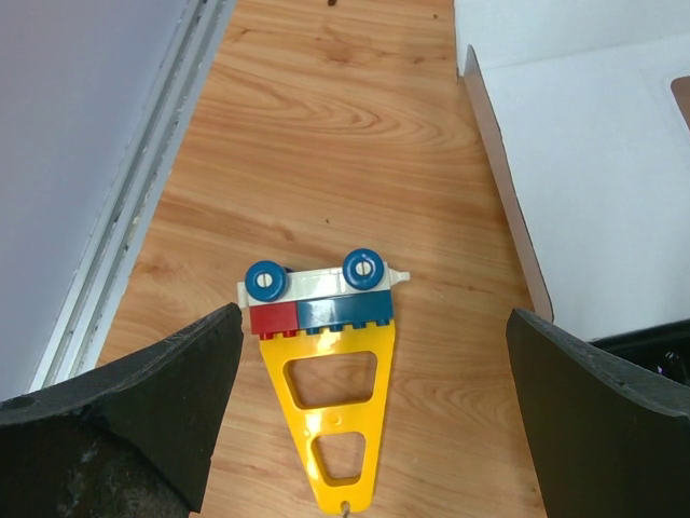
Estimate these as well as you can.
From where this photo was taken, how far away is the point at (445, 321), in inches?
Relative to the camera, the point at (445, 321) sits at a depth of 14 inches.
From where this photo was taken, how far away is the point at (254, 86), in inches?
Relative to the camera, the point at (254, 86) sits at a depth of 16 inches.
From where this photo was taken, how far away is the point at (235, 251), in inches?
Relative to the camera, the point at (235, 251) sits at a depth of 15 inches.
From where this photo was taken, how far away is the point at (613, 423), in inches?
Relative to the camera, the point at (613, 423) sits at a depth of 3 inches.
